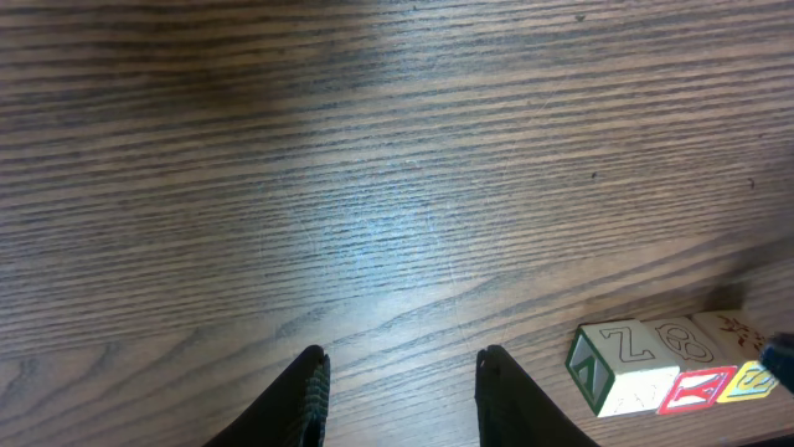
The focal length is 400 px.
**Question:** Suppose the gripper grabbed at its current spot and missed the small wooden block at <622, 366>; from the camera's view, was the small wooden block at <622, 366> to the left or right of the miss?
**Answer:** Right

**Question:** Would rotating the camera to the left push the cream-faced block at <707, 374> further from the centre of view?
**Answer:** Yes

**Question:** If the left side of the image is trimmed away right up to the gripper, is the small wooden block at <622, 366> removed?
**Answer:** No

